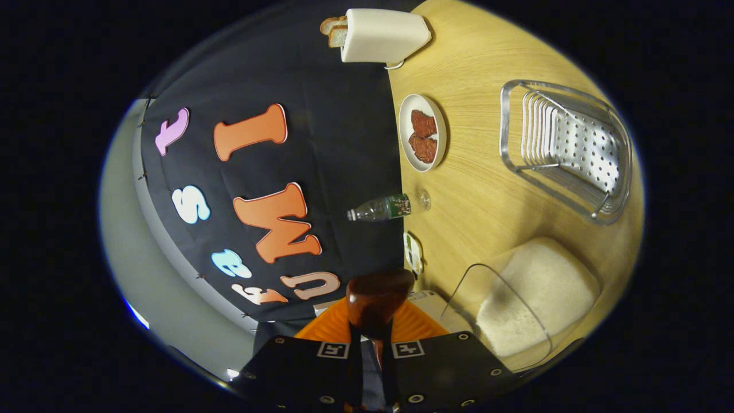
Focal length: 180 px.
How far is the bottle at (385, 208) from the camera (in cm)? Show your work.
True span ≈ 21.6 cm
Edges: (347, 216), (429, 199)
Span in the image = √((429 − 347)² + (216 − 199)²) = 84 px
Depth = focal length × true span ÷ span in the image = 180 × 21.6 ÷ 84 = 46.3 cm
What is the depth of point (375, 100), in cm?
52.9
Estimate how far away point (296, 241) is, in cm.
72.7
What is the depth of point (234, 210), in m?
0.61
